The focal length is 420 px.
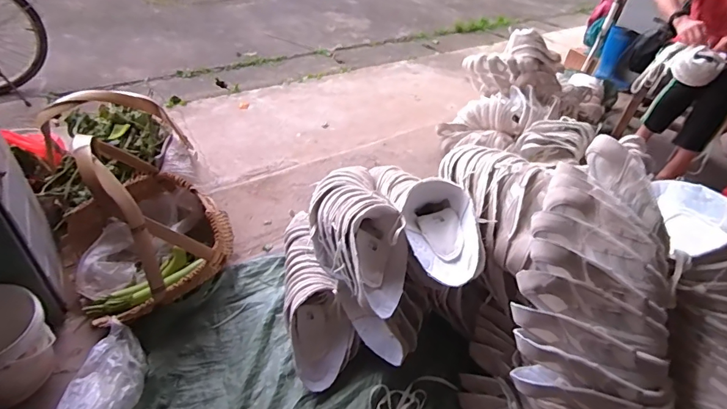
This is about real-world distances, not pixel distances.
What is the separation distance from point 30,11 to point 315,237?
1.963 m

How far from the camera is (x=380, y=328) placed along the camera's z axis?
974mm

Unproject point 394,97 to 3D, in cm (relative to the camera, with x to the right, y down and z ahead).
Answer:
(17.8, -60.3, 237.2)

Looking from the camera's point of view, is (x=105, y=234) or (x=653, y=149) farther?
(x=653, y=149)

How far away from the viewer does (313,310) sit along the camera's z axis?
1.033 meters

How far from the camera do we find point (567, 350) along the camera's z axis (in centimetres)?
63.1

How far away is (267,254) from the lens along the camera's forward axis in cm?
125.7

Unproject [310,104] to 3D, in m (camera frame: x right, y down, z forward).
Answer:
(-0.275, -0.515, 2.161)

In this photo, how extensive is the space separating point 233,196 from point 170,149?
0.263 m

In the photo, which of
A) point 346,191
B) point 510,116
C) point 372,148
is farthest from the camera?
point 372,148

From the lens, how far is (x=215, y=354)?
99.9 centimetres

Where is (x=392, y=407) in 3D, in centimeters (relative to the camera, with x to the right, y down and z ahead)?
(6.6, 46.4, 95.7)

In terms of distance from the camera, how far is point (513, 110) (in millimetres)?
1653

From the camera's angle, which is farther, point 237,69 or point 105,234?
point 237,69

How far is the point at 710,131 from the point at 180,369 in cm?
204.4

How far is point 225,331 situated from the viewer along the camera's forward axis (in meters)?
1.053

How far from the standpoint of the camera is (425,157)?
1.814 meters

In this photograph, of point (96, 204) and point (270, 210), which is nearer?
point (96, 204)

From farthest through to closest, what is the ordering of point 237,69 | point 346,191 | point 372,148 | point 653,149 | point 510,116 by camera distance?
point 237,69, point 653,149, point 372,148, point 510,116, point 346,191

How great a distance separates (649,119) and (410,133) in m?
1.015

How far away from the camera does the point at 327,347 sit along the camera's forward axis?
1.004m

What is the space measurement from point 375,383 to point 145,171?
0.833 metres

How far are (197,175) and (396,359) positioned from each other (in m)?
0.800
